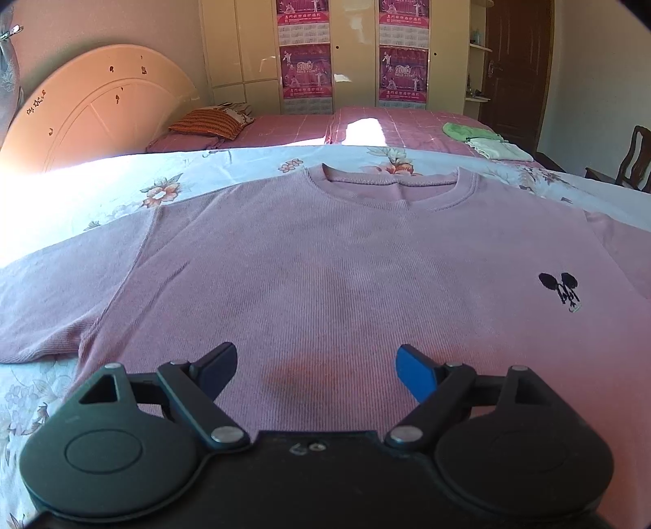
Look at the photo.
closest between the surface at (166, 220) and the floral bedsheet at (122, 191)	The surface at (166, 220)
the surface at (61, 318) compared to the surface at (458, 44), nearer	The surface at (61, 318)
camera depth of the surface at (85, 127)	83.6 centimeters
camera depth of the surface at (65, 294)	21.2 centimeters
